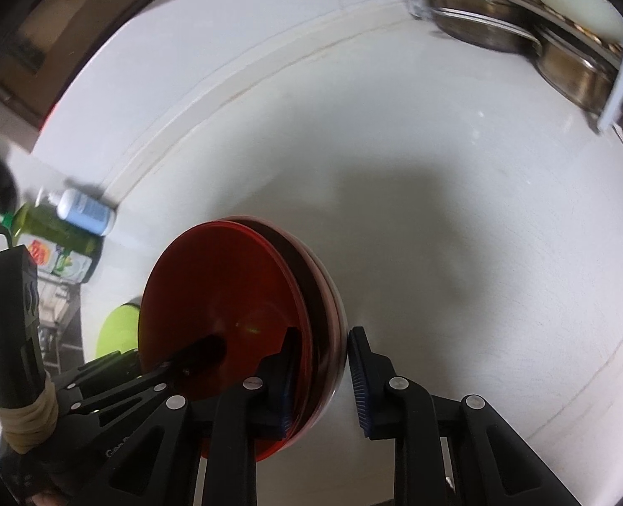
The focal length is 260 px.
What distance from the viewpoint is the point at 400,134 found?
0.231m

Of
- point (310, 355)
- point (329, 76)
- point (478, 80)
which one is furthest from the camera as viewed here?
point (329, 76)

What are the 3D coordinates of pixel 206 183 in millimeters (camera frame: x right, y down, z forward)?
(-137, -92, 309)

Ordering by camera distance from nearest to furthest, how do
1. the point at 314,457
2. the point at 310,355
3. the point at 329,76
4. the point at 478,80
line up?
the point at 310,355 → the point at 314,457 → the point at 478,80 → the point at 329,76

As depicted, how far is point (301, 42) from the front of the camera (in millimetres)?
324

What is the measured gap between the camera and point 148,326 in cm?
13.3

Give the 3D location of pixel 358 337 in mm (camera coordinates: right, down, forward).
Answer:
(19, 35, 101)

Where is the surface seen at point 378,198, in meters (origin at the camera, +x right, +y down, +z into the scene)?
(0.058, -0.048, 0.215)

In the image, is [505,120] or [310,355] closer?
[310,355]

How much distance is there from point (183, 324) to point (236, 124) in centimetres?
30.1

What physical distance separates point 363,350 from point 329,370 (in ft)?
0.049

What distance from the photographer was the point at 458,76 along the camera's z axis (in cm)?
23.3

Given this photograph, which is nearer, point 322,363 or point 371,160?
point 322,363

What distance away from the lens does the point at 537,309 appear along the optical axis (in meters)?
0.137

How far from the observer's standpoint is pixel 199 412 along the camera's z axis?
63 mm

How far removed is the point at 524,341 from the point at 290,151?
289 millimetres

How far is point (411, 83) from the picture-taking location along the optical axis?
252 mm

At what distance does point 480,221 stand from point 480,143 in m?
0.090

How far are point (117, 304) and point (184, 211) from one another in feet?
0.629

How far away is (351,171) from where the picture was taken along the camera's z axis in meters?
0.234

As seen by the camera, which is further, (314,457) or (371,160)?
(371,160)

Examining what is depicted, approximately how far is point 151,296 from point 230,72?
1.238ft

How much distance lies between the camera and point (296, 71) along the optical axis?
0.339 meters
